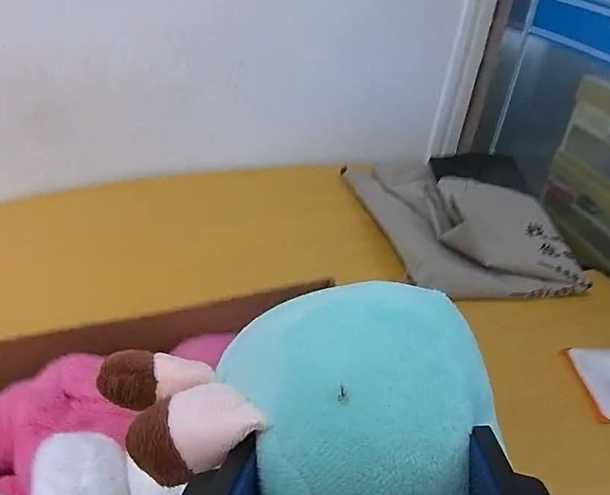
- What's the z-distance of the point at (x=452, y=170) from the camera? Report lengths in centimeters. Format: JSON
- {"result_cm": 75.9}
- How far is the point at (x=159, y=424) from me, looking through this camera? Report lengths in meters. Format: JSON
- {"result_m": 0.088}
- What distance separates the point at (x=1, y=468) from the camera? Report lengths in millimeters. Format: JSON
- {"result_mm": 244}
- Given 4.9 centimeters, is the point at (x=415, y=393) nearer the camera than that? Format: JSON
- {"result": false}
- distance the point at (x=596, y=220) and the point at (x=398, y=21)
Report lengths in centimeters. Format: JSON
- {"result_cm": 49.0}
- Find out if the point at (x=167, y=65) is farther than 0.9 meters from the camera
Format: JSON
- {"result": false}
